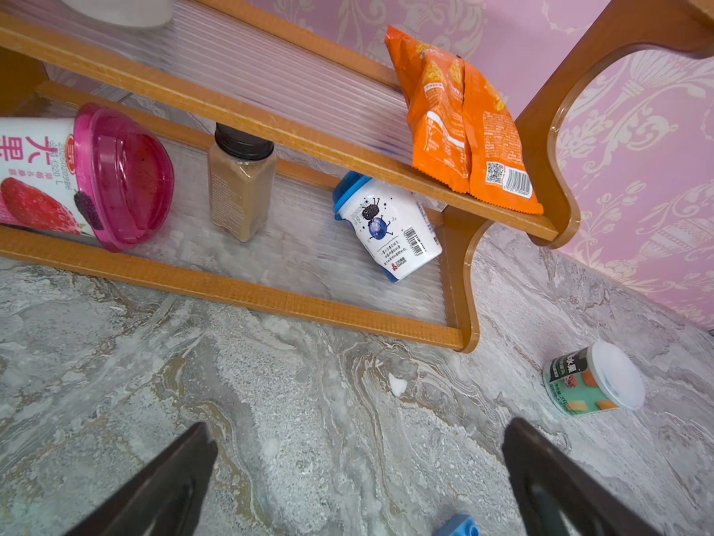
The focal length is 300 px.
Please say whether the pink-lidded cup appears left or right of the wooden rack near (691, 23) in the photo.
Left.
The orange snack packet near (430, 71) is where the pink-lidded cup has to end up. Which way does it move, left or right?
Right.
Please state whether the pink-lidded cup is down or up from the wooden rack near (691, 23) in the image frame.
Down.
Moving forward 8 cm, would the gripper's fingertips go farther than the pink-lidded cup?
No.
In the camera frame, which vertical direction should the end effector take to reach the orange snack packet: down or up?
Up.
